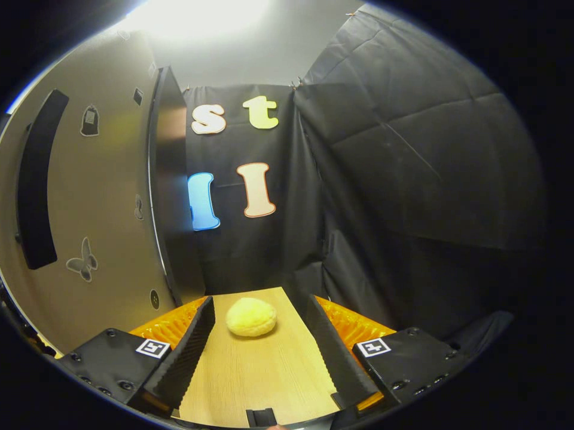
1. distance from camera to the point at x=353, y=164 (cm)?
The depth is 81.0 centimetres.
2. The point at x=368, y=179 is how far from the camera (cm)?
The camera is 74.0 centimetres from the point at x=368, y=179.
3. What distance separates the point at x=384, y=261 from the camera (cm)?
Looks like 72.8 centimetres.
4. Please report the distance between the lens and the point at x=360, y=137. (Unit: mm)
The depth is 717 millimetres.
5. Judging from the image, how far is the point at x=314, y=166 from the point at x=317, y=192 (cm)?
I'd say 18.4 centimetres.
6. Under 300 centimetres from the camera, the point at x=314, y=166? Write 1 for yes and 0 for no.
1
